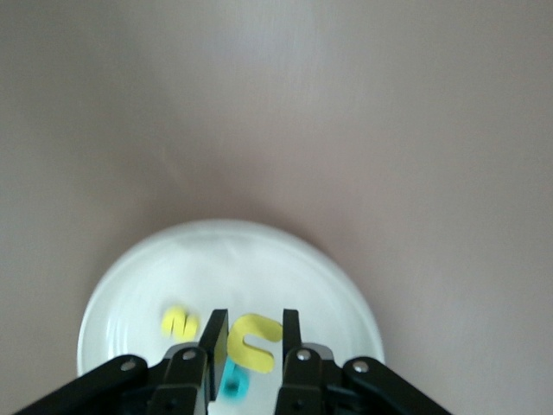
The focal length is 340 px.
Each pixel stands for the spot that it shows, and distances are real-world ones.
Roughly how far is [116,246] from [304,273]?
0.425 ft

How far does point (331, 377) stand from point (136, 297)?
0.16 m

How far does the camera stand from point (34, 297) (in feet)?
0.78

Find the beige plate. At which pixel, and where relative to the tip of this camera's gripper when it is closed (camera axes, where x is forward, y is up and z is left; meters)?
[207,259], offset (0.053, 0.027, 0.035)

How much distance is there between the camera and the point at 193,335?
22.8 centimetres

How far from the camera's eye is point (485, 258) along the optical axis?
21.4cm

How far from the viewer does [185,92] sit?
20.9 centimetres

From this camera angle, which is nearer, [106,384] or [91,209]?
[106,384]

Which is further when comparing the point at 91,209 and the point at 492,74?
the point at 91,209

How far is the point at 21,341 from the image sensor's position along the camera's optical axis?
245 millimetres

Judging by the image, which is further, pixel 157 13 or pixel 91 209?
pixel 91 209

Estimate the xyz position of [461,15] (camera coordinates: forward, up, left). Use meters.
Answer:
(0.192, 0.112, -0.106)

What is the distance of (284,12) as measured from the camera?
0.649 feet

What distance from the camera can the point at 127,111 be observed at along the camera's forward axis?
213 mm

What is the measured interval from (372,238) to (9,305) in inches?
10.35

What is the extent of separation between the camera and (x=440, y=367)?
0.23 metres

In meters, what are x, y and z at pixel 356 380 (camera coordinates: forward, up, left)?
(0.103, -0.053, -0.024)

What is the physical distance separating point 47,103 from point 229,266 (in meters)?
0.16
